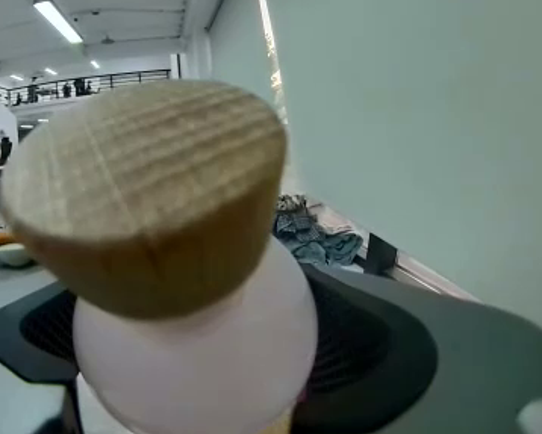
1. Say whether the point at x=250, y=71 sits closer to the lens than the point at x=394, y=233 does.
No
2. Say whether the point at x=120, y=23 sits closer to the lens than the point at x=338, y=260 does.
No
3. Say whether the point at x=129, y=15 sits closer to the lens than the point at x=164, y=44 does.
Yes
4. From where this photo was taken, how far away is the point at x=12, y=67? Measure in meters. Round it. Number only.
1.8
